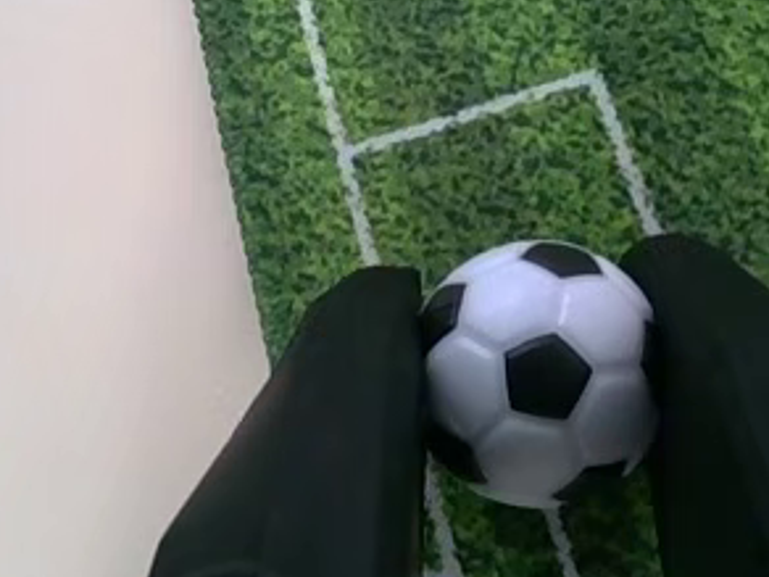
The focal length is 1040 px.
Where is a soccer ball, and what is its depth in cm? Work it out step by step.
Pixel: (541, 367)
Endpoints: (532, 242), (544, 508)
Apparent size = sqrt((544 - 532)^2 + (508 - 242)^2) = 266 px
True size ≈ 2.2 cm
Depth = focal length * true size / apparent size = 1040 * 2.2 / 266 = 8.6 cm
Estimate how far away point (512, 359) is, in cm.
8.2
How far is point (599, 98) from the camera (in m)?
0.118
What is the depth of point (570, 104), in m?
0.118
